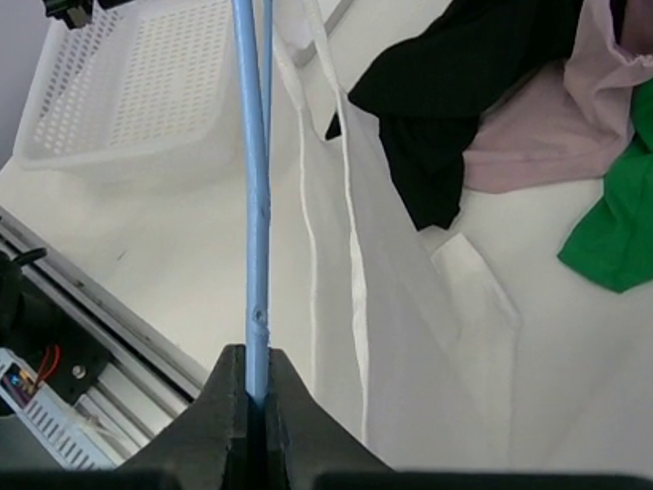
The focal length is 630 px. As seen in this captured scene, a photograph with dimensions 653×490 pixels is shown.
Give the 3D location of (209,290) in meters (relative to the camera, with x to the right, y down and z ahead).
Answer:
(-0.122, 0.047, 0.637)

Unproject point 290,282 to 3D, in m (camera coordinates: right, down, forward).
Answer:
(-0.036, 0.037, 0.609)

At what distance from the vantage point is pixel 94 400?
2.032 feet

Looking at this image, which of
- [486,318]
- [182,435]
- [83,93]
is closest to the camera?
[182,435]

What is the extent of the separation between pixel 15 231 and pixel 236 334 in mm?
370

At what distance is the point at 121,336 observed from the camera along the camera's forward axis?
64.6 centimetres

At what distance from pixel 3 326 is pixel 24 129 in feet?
0.787

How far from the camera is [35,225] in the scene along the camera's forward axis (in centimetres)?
76.2

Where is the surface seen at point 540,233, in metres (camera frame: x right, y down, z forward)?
(0.184, -0.010, 0.559)

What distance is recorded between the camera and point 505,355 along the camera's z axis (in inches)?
20.48

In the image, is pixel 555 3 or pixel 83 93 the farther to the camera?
pixel 83 93

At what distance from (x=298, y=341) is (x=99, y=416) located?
22.4cm

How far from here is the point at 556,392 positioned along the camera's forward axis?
0.498m

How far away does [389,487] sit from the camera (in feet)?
0.108

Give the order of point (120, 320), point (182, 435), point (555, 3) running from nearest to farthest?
point (182, 435) < point (555, 3) < point (120, 320)

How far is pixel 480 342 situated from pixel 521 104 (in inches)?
9.07

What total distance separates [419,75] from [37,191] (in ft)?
1.658

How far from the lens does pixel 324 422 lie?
9.5 cm

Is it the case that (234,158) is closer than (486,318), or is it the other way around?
(486,318)

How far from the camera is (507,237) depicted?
0.567m

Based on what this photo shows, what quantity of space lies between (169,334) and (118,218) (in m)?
0.176

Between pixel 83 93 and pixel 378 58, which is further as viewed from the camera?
pixel 83 93

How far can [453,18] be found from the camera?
63.7 cm
